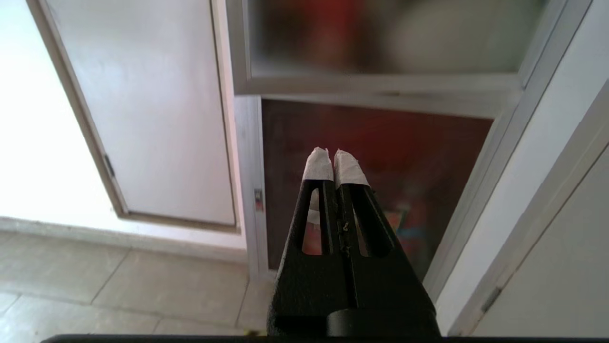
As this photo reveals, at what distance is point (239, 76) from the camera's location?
545 millimetres

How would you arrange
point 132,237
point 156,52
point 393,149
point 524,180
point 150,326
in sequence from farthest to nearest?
1. point 132,237
2. point 150,326
3. point 156,52
4. point 393,149
5. point 524,180

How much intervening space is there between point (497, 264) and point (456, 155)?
0.884 ft

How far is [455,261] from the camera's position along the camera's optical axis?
0.920 metres

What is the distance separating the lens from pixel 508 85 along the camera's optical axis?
0.608 metres

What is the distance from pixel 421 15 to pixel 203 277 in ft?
4.194

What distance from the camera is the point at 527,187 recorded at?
2.044ft

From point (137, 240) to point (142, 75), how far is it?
0.808 m

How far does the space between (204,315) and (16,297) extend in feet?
2.539

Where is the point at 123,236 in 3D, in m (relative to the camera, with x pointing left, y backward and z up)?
(0.847, -1.424, -0.296)

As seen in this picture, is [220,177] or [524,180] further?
[220,177]

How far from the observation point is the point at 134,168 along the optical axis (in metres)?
1.224

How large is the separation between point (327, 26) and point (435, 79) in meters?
0.244

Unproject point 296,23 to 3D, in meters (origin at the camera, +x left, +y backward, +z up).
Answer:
(0.015, -0.507, 0.248)

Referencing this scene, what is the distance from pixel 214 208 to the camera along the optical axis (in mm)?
1298

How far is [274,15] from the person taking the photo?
496 millimetres

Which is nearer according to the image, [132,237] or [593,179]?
[593,179]

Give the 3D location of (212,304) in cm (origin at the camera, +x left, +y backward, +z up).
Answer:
(37.8, -125.3, -53.9)

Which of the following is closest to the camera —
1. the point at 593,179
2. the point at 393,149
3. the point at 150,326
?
the point at 593,179

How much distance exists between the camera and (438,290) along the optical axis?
1.013 meters

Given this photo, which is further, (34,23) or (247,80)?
(34,23)

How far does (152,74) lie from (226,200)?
0.543m

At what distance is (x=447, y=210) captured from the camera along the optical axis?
2.764ft
